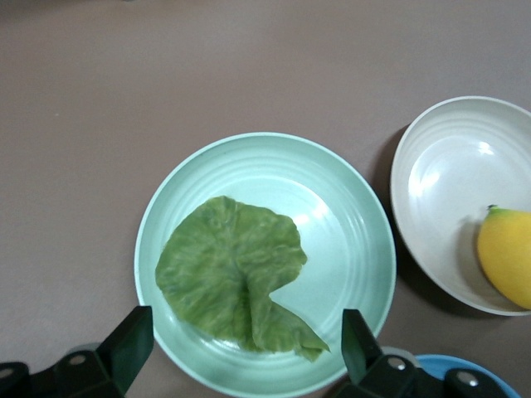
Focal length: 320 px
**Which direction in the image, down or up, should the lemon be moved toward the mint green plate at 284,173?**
up

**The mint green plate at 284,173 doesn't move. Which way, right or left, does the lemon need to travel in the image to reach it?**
left

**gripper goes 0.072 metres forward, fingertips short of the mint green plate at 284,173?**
yes

